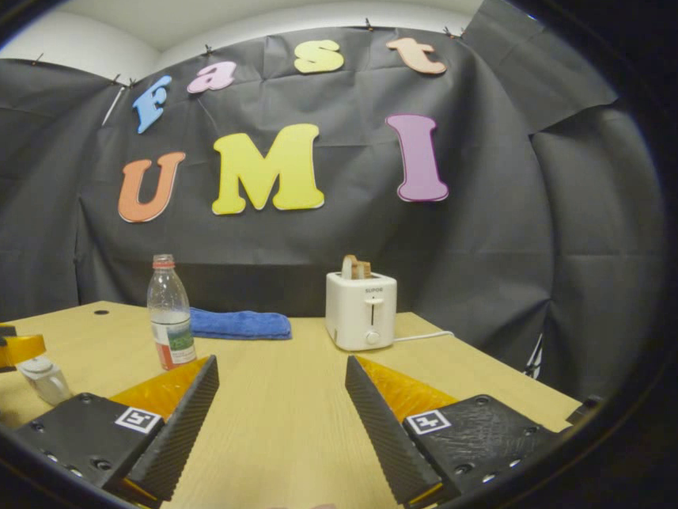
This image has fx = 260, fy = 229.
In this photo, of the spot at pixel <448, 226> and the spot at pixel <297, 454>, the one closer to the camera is the spot at pixel <297, 454>.
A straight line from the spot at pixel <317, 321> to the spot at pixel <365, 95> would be 32 inches long.
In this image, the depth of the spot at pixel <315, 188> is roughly 29 inches.
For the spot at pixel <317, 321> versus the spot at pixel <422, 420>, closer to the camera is the spot at pixel <422, 420>.
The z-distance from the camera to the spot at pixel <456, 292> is 28 inches.
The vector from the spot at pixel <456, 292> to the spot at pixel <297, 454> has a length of 26 inches.
